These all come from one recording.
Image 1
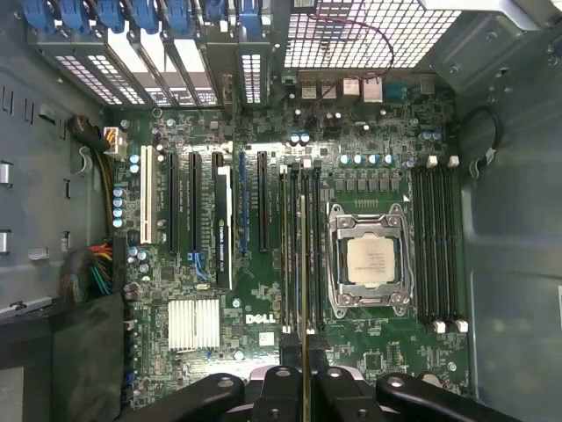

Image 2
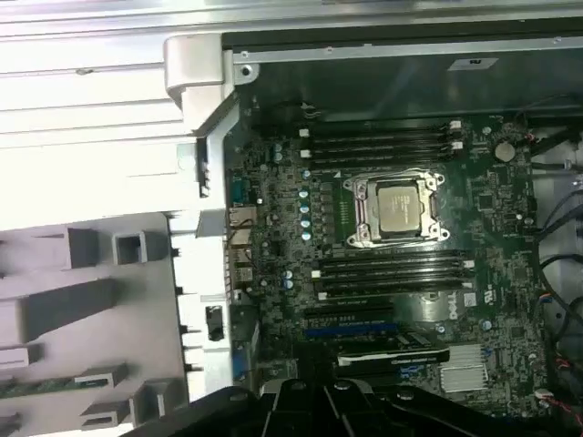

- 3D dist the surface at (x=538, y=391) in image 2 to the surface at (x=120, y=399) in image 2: 41.8 centimetres
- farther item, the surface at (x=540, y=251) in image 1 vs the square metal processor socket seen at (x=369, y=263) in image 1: The square metal processor socket seen at (x=369, y=263) in image 1
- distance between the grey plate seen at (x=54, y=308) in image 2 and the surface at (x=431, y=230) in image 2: 33.2 centimetres
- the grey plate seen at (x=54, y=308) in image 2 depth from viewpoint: 26.6 centimetres
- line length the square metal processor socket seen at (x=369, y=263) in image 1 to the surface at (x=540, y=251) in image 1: 12.6 centimetres
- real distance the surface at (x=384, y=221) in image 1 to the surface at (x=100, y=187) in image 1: 25.6 centimetres
